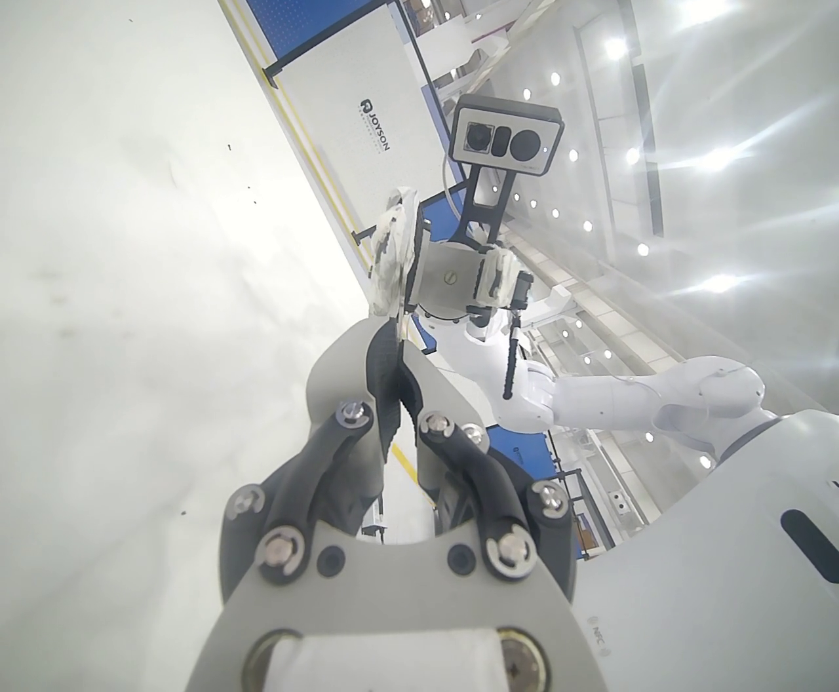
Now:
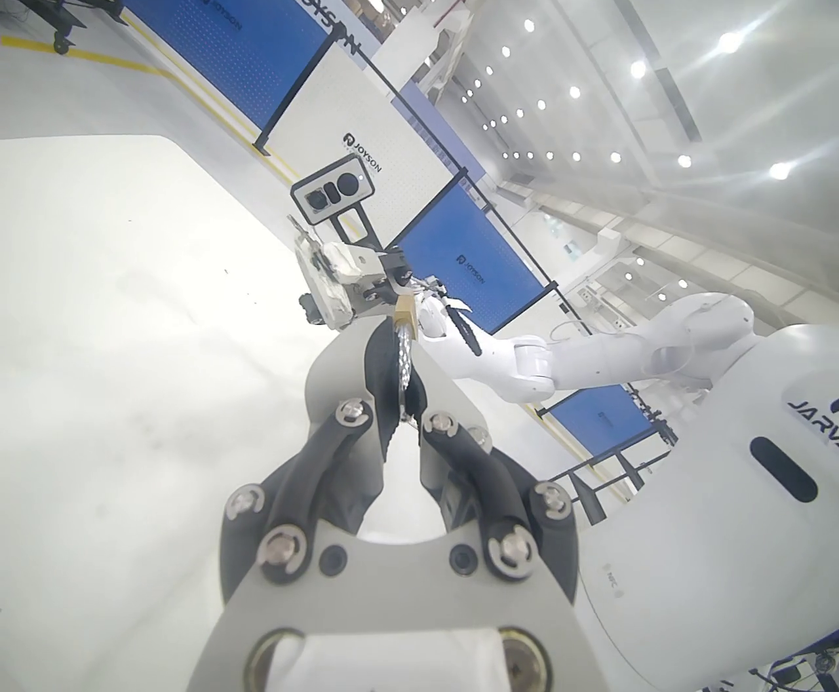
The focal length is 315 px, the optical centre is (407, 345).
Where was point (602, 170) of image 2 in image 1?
[573, 233]
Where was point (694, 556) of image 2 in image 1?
[699, 619]
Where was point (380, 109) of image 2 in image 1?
[407, 91]
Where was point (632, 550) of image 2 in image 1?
[623, 603]
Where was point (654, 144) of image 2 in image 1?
[623, 226]
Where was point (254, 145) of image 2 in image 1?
[264, 71]
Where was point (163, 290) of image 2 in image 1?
[151, 130]
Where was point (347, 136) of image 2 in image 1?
[366, 102]
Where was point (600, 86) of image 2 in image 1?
[597, 158]
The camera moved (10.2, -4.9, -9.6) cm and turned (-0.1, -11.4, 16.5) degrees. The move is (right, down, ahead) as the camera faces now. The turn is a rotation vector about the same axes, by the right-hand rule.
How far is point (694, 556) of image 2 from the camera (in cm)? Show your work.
Match in image 1: (699, 619)
Lens distortion: too large to triangulate
Estimated depth ≈ 30.0 cm
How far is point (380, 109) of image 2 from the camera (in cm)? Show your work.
Match in image 1: (407, 91)
Lens distortion: too large to triangulate
Estimated depth ≈ 250.5 cm
